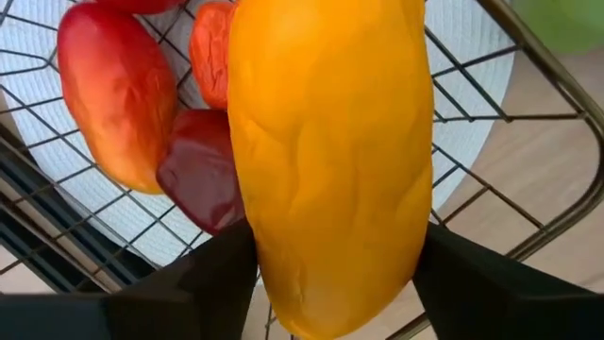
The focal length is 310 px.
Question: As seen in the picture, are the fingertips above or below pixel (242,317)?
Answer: Above.

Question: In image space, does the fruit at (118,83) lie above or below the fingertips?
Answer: Above.

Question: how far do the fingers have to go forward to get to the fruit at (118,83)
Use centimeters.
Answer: 7.7 centimeters.

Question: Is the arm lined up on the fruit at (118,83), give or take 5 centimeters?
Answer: No.

